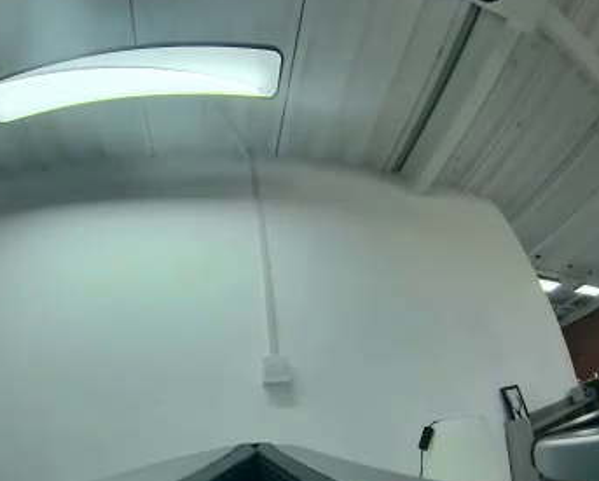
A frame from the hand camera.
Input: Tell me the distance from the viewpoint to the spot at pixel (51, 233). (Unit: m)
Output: 0.916
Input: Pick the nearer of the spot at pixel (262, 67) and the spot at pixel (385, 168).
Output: spot at pixel (262, 67)
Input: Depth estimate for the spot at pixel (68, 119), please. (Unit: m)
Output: 1.081
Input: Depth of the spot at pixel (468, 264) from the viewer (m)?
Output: 1.403
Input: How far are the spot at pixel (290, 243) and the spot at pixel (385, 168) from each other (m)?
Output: 1.013
